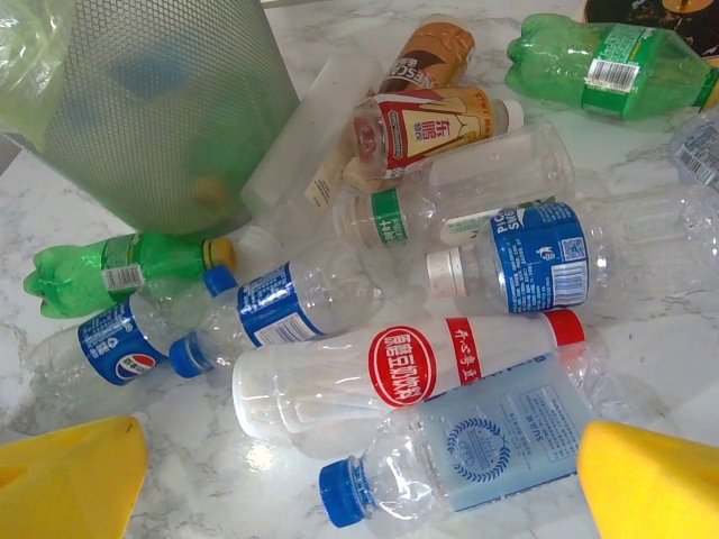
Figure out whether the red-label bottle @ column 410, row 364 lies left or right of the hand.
right
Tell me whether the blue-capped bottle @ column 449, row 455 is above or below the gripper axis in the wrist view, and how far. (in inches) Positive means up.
-3.8
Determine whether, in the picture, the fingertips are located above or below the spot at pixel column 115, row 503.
above
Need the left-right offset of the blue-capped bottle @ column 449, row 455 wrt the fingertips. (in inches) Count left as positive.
-1.6
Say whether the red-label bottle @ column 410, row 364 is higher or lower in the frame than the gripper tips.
higher
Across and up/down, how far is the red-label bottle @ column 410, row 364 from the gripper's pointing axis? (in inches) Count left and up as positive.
[-1.0, -3.0]
